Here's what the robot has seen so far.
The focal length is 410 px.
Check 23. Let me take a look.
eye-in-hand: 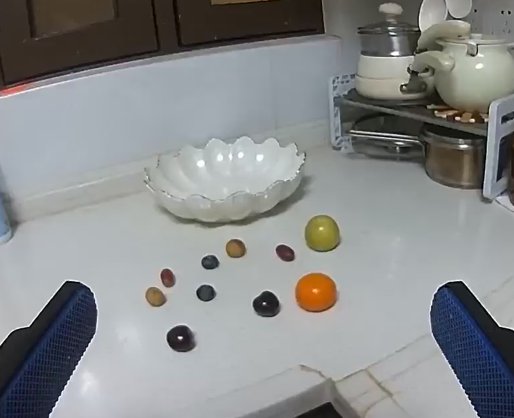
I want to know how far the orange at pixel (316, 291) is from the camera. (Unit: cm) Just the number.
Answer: 43.7
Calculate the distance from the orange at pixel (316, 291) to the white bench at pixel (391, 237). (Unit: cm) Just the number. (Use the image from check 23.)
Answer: 18.6
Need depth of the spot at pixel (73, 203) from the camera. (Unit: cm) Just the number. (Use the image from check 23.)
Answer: 76.4
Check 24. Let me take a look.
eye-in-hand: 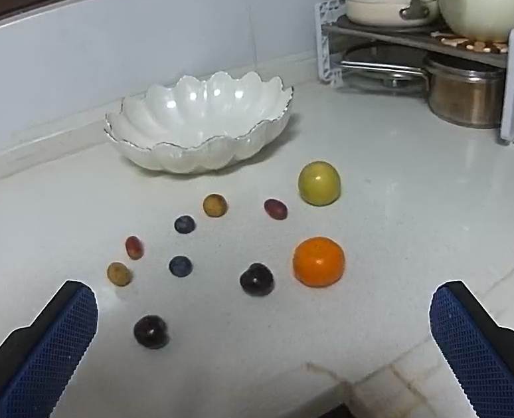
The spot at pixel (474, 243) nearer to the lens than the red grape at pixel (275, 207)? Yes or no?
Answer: Yes
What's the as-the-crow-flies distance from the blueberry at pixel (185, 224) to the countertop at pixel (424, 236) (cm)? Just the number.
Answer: 25.1
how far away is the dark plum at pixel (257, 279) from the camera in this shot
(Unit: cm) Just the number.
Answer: 35.0
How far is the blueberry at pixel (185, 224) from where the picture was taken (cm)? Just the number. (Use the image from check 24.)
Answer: 44.1
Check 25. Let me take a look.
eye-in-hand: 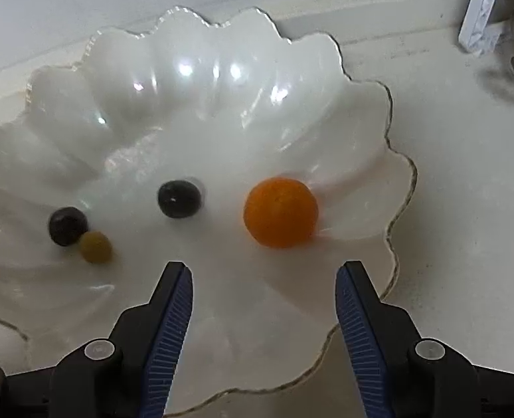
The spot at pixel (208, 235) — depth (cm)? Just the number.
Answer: 27.5
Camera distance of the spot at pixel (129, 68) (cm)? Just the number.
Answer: 30.5
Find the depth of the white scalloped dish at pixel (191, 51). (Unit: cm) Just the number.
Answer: 30.5
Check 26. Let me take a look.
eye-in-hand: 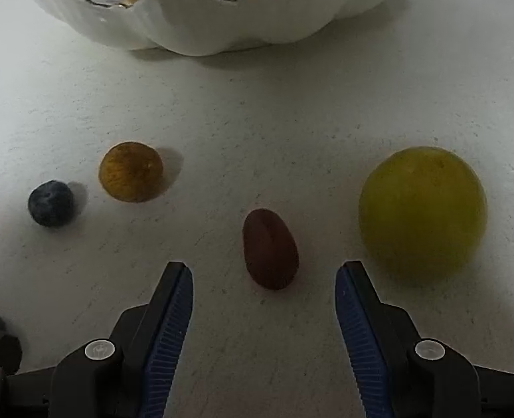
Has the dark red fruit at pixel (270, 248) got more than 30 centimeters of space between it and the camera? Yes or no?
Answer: No
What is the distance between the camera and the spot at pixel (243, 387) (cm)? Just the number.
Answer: 13.4
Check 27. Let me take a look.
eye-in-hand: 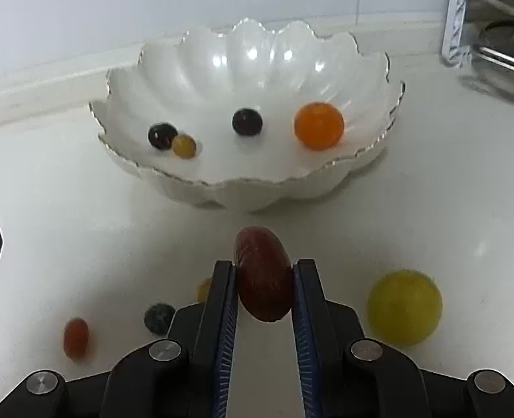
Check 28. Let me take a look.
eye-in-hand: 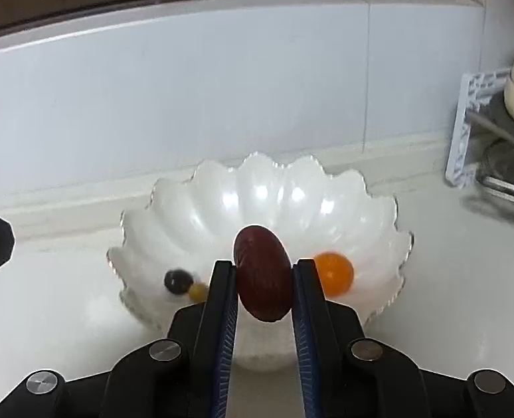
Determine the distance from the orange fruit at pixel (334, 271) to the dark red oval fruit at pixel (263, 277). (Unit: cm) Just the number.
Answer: 26.9
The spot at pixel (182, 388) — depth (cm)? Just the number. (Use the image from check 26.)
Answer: 13.4
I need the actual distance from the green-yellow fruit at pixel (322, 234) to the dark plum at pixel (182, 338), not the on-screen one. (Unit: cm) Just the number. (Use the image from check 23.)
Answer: 23.5
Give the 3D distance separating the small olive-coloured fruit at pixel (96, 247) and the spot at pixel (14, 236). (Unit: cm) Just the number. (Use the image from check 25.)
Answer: 6.0
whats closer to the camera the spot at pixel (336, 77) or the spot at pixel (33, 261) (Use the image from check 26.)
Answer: spot at pixel (33, 261)
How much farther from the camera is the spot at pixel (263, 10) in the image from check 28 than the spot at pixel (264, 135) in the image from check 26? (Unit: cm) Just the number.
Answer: 21.6
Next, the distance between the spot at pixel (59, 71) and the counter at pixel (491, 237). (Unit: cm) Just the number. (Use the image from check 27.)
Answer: 50.8
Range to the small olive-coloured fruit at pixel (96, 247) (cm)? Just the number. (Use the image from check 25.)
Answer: 25.7
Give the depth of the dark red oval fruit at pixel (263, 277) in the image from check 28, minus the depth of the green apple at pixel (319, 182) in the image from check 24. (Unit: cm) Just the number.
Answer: -32.2
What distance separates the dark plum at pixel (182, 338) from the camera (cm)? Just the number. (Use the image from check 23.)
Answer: 40.6
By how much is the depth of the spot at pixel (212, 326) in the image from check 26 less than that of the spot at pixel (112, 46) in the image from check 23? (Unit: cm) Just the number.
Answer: 60.6
